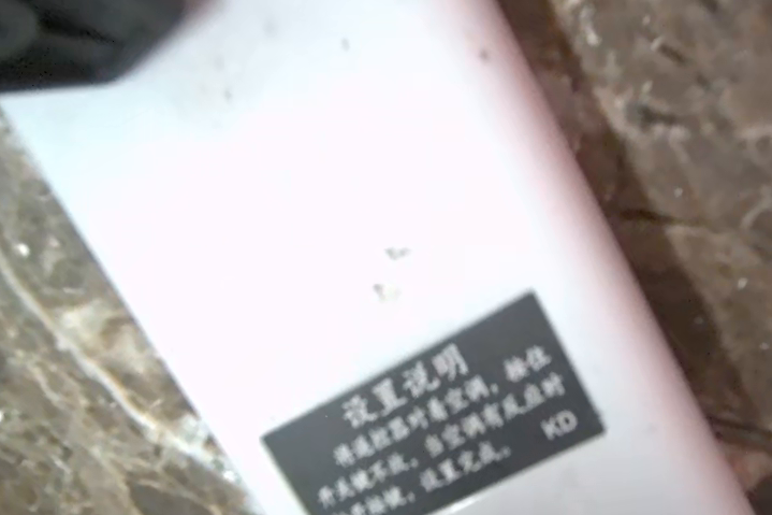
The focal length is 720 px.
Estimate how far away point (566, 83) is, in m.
0.09
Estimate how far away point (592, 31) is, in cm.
8.5
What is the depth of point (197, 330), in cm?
8.2
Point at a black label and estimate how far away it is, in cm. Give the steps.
Location: (482, 402)
Edge pixels: (303, 503), (568, 361)
Size in pixels = sqrt((568 - 303)^2 + (503 - 361)^2) = 301 px
Real size ≈ 3.5 cm
Depth = focal length * real size / size in pixels = 720 * 3.5 / 301 = 8.4 cm
